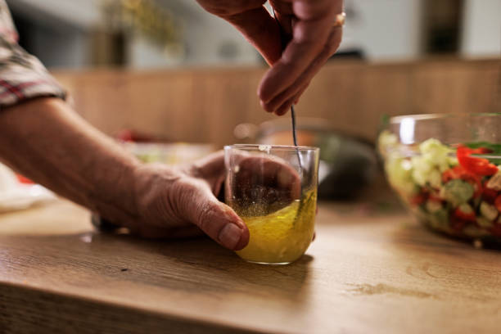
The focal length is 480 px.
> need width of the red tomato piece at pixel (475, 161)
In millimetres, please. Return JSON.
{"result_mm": 25}
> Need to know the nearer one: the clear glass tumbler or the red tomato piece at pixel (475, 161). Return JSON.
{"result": "clear glass tumbler"}
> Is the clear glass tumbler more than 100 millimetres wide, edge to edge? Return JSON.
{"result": false}
